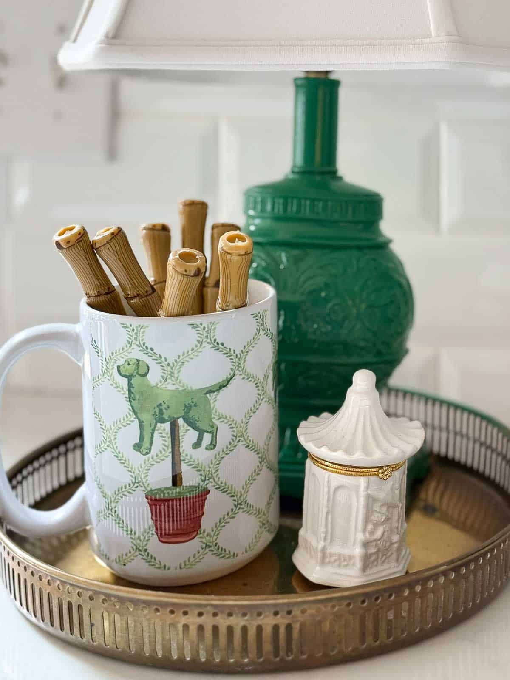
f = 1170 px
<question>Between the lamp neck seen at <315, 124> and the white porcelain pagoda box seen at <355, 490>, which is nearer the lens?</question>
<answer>The white porcelain pagoda box, by the look of it.</answer>
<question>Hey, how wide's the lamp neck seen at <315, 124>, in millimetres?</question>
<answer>Something like 23 millimetres.</answer>
